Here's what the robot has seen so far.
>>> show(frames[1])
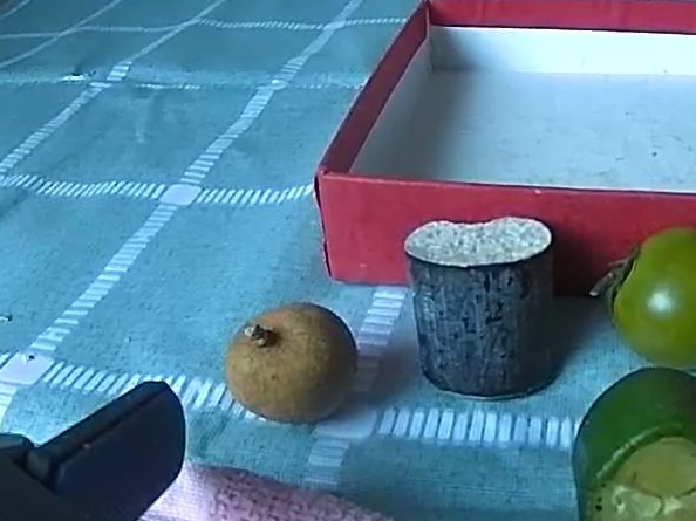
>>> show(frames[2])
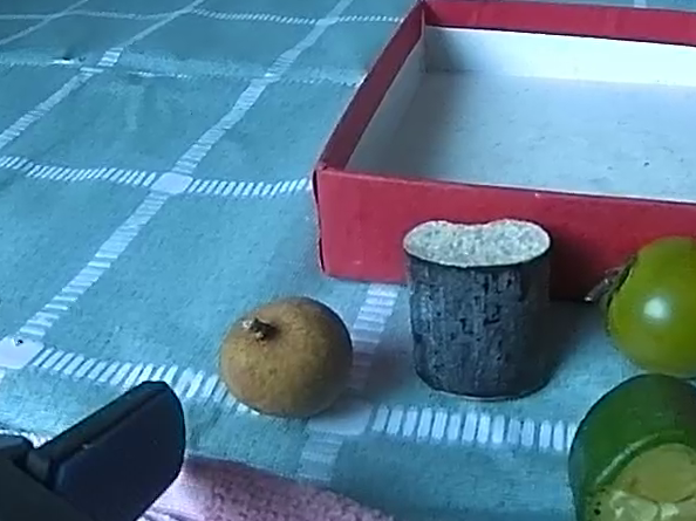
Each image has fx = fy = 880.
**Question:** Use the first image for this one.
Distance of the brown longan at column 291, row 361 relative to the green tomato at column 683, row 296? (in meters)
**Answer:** 0.090 m

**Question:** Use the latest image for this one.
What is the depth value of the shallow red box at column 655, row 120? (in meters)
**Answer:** 0.353 m

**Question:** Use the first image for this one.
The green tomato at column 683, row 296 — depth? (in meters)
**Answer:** 0.198 m

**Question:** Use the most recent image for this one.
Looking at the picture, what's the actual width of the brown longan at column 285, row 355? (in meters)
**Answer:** 0.030 m

